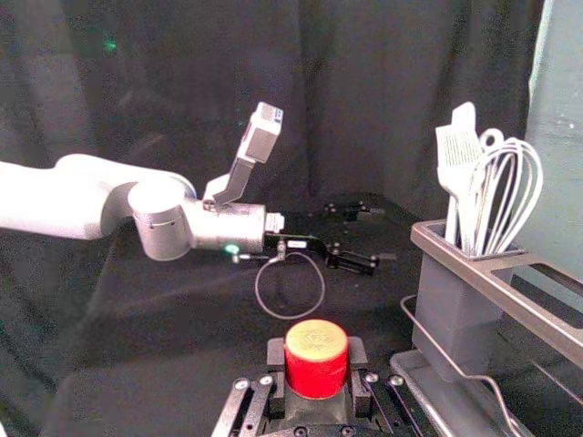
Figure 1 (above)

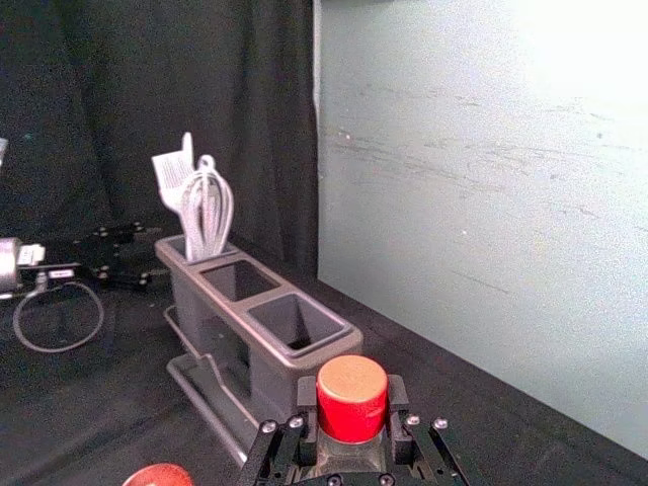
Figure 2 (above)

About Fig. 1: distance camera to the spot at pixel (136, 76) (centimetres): 70
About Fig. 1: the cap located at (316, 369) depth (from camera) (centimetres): 13
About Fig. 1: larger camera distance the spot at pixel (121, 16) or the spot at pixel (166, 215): spot at pixel (121, 16)
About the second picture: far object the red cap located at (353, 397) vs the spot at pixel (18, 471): spot at pixel (18, 471)
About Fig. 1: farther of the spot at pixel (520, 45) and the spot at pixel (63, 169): spot at pixel (520, 45)
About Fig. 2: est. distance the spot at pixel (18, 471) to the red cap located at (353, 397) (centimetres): 37
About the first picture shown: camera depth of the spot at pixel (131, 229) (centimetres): 69
